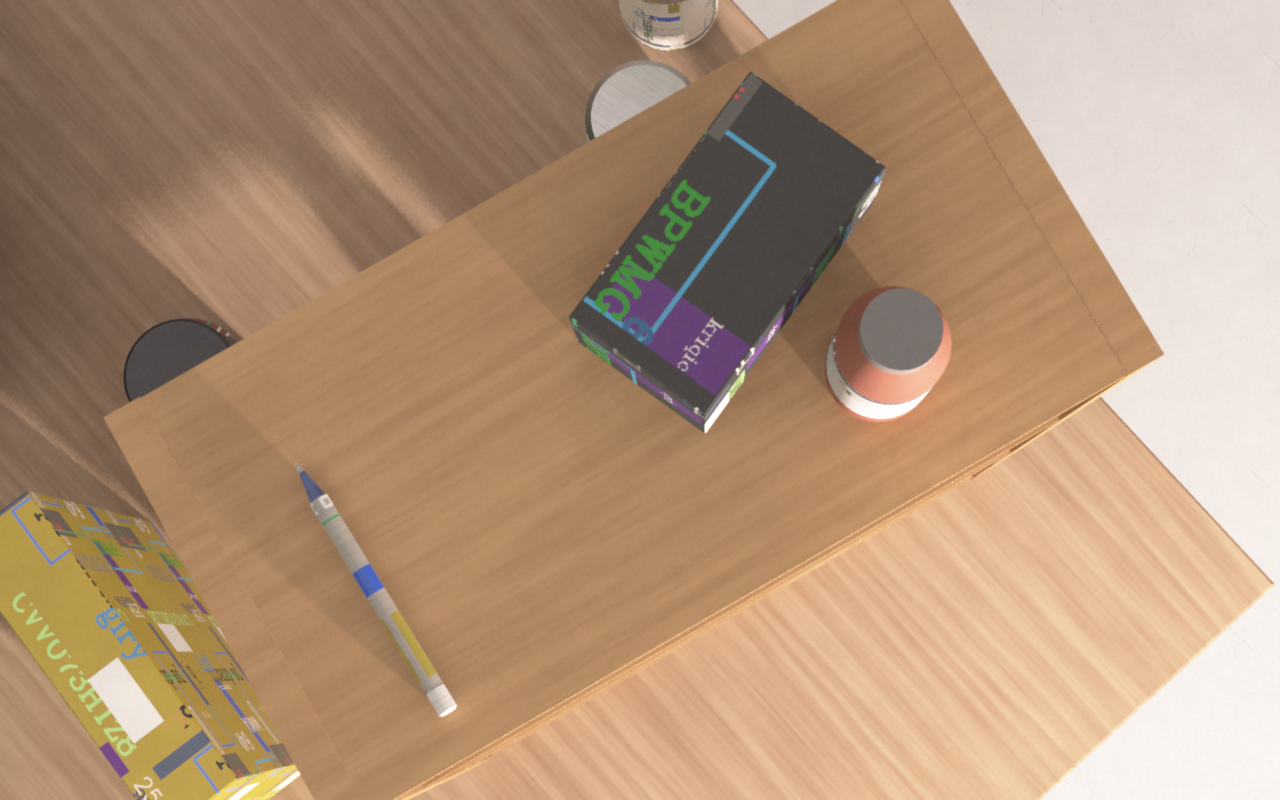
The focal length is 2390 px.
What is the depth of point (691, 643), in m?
1.557
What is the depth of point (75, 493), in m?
1.578
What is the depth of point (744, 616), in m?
1.558
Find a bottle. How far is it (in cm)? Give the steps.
Position in the image: (887, 353)
Edge pixels: (837, 329), (937, 379)
Apparent span = sqrt((937 - 837)^2 + (379 - 329)^2) = 112 px
True span: about 4.2 cm
Depth = focal length * true span / apparent span = 2390 * 4.2 / 112 = 89.6 cm
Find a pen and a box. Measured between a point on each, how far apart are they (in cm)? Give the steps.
Pen: at (378, 596), depth: about 97.5 cm
Box: at (727, 252), depth: about 91.9 cm
Difference across the image: about 19.6 cm
Depth difference = 97.5 - 91.9 = 5.6 cm
Total distance = sqrt(difference across the image^2 + depth difference^2) = sqrt(19.6^2 + 5.6^2) = 20.4 cm
